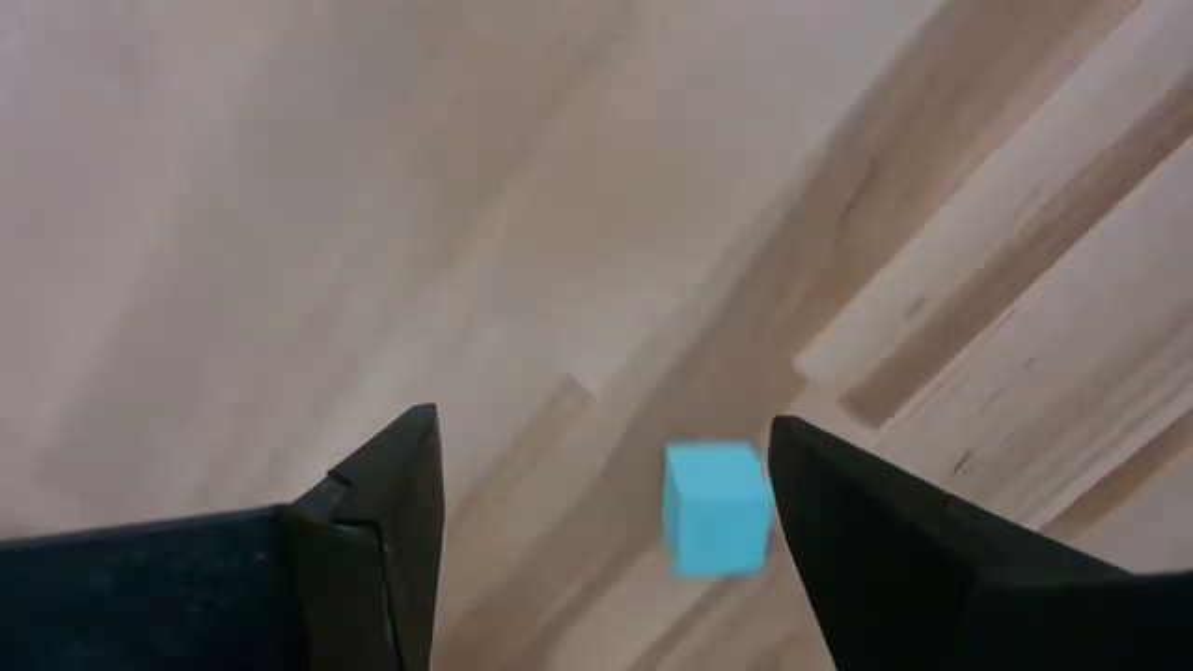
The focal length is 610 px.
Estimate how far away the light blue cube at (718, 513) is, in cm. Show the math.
Actual size ≈ 4.3 cm
Opposite edges: (718, 442), (718, 575)
Size in pixels = 575 - 442 = 133 px
Distance from the camera = focal length * actual size / size in pixels = 610 * 4.3 / 133 = 19.7 cm
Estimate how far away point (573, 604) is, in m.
0.234
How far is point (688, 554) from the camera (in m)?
0.193
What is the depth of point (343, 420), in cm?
19.6
